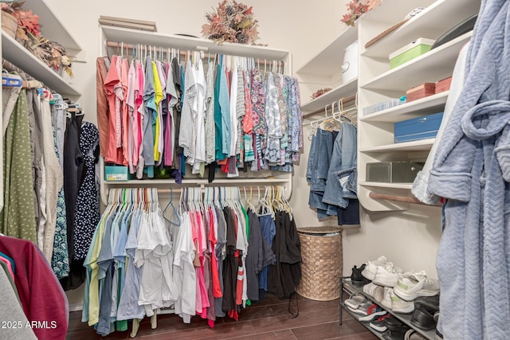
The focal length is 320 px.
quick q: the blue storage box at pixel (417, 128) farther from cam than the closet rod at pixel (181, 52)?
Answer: No
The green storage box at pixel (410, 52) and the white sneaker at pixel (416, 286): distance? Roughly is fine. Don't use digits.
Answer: One hundred thirty-two centimetres
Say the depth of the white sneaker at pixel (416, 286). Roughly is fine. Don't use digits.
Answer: One hundred seventy-eight centimetres
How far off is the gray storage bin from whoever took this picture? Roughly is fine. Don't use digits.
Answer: One hundred ninety-two centimetres
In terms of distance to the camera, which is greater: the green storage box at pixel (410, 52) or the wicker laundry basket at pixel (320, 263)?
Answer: The wicker laundry basket
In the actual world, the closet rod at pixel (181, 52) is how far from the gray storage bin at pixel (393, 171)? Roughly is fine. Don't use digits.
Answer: One hundred seventy-eight centimetres
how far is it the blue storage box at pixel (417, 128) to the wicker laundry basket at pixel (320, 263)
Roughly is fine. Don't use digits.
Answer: One hundred thirty-five centimetres
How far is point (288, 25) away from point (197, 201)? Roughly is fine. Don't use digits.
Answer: One hundred eighty-eight centimetres
